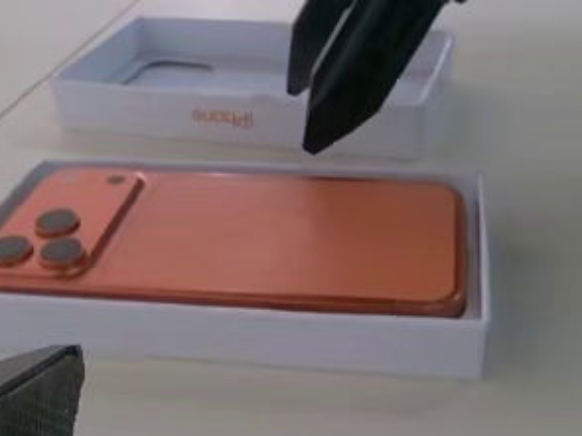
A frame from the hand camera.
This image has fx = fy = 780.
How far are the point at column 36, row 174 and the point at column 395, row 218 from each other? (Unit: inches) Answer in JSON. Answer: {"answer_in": 5.7}
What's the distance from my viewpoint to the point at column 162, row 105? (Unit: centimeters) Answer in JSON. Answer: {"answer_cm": 38.4}
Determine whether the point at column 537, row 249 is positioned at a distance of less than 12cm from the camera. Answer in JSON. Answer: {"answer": false}
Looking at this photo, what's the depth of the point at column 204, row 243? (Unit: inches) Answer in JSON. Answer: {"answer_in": 10.4}
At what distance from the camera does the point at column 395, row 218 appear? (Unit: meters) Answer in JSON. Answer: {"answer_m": 0.270}
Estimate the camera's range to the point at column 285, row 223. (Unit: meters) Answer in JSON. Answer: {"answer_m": 0.271}
